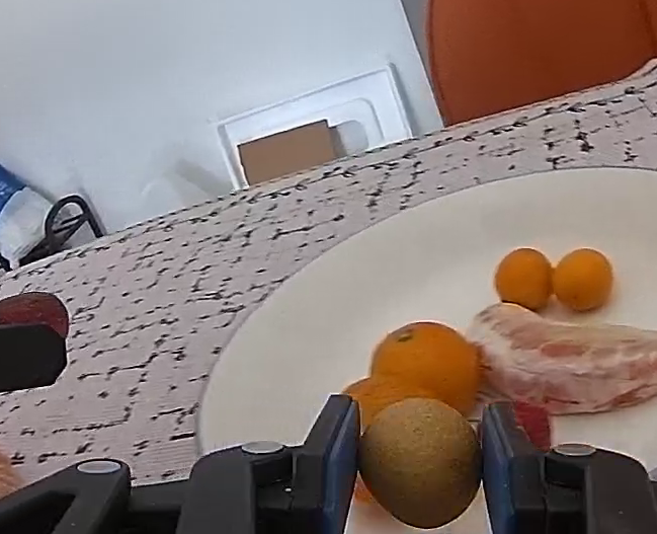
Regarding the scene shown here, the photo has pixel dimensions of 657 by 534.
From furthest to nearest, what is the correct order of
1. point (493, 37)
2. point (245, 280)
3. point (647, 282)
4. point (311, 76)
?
point (311, 76) → point (493, 37) → point (245, 280) → point (647, 282)

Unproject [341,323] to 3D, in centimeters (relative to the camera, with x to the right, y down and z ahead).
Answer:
(0.5, 2.4, 31.5)

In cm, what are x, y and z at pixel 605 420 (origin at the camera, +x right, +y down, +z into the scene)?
(8.6, 4.9, 22.3)

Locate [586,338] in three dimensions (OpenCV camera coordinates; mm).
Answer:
(83, 24, 233)

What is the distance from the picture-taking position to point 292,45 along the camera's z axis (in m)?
1.748

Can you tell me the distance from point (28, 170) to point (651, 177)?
6.704 ft

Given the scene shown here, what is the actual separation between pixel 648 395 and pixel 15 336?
18.7 cm

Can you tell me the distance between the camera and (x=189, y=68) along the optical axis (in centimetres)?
182.2

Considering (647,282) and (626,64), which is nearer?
(647,282)

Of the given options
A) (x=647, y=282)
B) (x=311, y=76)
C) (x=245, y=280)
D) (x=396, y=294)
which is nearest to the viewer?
(x=647, y=282)

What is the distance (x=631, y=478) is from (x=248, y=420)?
193 mm

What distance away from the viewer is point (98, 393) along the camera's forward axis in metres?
0.380

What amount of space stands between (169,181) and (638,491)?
6.020 ft

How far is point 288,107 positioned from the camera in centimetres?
180.8

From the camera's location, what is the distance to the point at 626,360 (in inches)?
8.60

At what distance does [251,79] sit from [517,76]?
120.1 centimetres

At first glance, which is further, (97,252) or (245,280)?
(97,252)

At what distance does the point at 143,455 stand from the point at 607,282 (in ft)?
0.685

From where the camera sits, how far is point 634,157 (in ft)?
1.252

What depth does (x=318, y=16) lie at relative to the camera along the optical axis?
1701mm

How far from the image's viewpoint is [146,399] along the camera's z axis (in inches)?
14.25

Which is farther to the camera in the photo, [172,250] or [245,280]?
[172,250]

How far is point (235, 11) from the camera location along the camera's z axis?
68.31 inches
